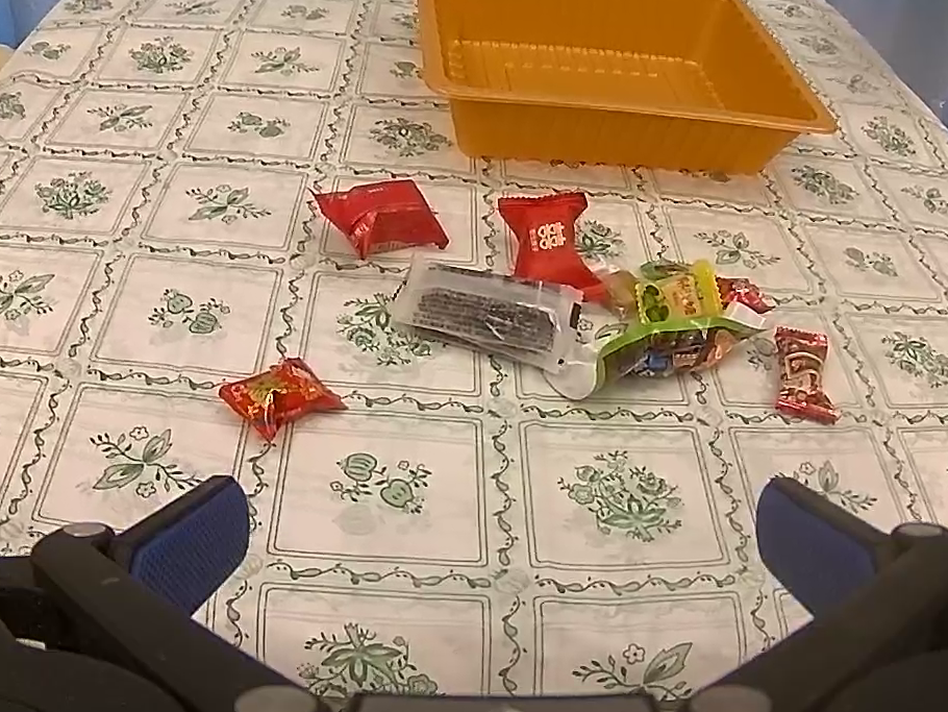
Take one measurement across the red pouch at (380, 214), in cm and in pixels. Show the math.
Actual span ≈ 3.5 cm
Edge pixels: (376, 183), (385, 250)
Span in pixels = sqrt((385 - 376)^2 + (250 - 183)^2) = 68 px
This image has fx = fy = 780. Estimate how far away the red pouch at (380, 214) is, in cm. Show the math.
Depth = focal length * actual span / span in pixels = 780 * 3.5 / 68 = 40.1 cm
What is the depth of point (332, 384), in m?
0.34
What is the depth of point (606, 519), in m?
0.31
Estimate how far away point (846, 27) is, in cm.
80.5
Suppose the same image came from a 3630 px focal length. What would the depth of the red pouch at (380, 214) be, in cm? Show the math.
Depth = focal length * actual span / span in pixels = 3630 * 3.5 / 68 = 186.8 cm
